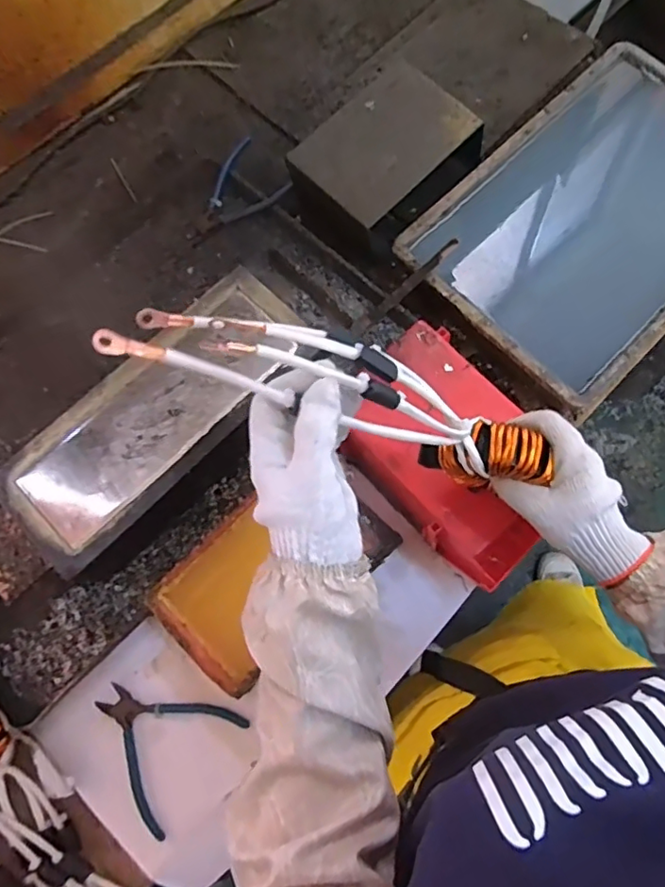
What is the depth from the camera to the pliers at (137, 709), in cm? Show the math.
Edges: (247, 717), (154, 839)
Physical span parallel to the image plane ≈ 15.3 cm
Span in pixels = sqrt((247 - 154)^2 + (839 - 717)^2) = 153 px
Focal length ≈ 570 px
Depth = focal length * physical span / span in pixels = 570 * 15.3 / 153 = 57.0 cm
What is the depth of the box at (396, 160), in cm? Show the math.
Edges: (441, 87), (310, 226)
Physical span parallel to the image plane ≈ 24.4 cm
Span in pixels = sqrt((441 - 310)^2 + (226 - 87)^2) = 191 px
Depth = focal length * physical span / span in pixels = 570 * 24.4 / 191 = 72.8 cm
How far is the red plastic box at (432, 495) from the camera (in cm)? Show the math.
Edges: (364, 403), (517, 565)
Physical span parallel to the image plane ≈ 23.2 cm
Span in pixels = sqrt((517 - 364)^2 + (565 - 403)^2) = 223 px
Depth = focal length * physical span / span in pixels = 570 * 23.2 / 223 = 59.3 cm
